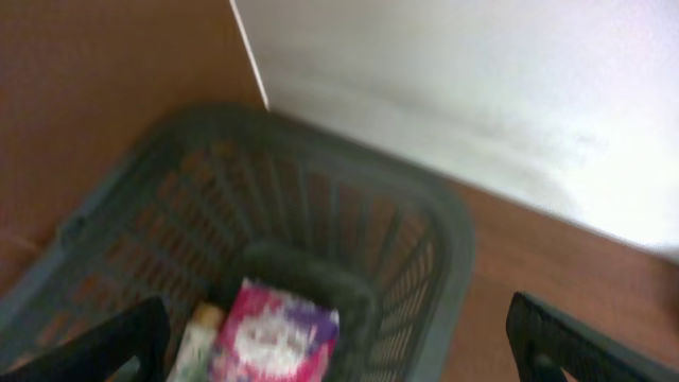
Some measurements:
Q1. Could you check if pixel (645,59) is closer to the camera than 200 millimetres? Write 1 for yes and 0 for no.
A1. 0

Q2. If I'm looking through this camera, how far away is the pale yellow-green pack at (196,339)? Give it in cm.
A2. Looking through the camera, the pale yellow-green pack at (196,339) is about 41.8 centimetres away.

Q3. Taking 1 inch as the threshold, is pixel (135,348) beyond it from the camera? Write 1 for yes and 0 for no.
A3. 1

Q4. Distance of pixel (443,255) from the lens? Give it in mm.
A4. In camera coordinates, pixel (443,255) has a depth of 254 millimetres.

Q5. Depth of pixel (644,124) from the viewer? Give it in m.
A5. From the lens, pixel (644,124) is about 0.388 metres away.

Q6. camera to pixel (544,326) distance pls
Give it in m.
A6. The distance between the lens and pixel (544,326) is 0.079 metres.

